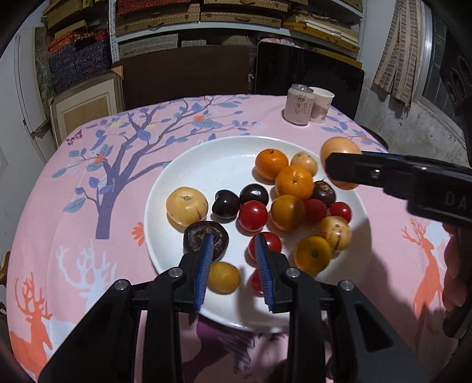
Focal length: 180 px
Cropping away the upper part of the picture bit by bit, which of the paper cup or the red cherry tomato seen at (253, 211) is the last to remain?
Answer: the red cherry tomato
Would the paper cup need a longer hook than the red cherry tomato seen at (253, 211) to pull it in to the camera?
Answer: yes
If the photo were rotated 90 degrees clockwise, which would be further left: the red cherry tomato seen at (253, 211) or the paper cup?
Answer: the red cherry tomato
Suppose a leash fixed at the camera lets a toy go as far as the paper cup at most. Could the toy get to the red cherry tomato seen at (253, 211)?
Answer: yes
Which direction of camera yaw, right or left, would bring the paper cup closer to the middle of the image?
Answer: right
